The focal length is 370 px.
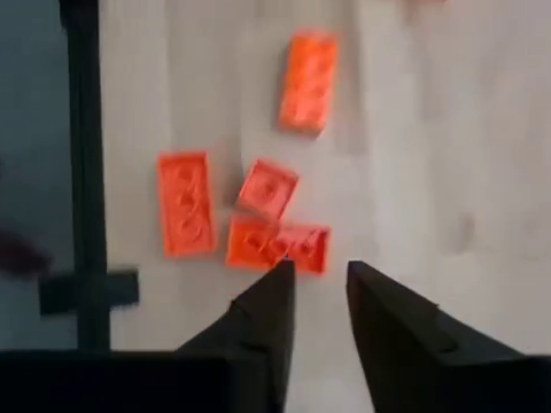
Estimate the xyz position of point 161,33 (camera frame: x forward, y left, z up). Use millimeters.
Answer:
(263, 79, 121)

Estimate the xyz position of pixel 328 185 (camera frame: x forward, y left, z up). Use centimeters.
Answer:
(26.6, -3.8, 1.5)

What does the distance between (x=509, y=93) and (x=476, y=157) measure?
60 millimetres

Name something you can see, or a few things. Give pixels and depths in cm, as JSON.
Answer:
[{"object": "dark frame bar", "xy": [83, 172], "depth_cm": 25.1}]

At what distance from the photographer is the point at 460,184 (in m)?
0.276

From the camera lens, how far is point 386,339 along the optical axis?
2.96 inches

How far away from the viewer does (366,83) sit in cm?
27.5

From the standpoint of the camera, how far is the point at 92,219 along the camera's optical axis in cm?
24.9

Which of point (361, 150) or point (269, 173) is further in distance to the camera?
point (361, 150)

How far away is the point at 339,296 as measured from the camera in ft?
0.853

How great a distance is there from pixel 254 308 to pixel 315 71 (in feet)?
0.695

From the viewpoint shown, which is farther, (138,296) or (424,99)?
(424,99)

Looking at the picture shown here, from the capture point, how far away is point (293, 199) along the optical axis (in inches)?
10.33

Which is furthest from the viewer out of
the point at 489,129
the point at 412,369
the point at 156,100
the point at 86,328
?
the point at 489,129

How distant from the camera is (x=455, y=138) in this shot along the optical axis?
278 millimetres

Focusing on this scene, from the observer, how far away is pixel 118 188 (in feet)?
0.827

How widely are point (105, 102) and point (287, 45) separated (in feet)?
0.437

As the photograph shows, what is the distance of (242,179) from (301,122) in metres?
0.056
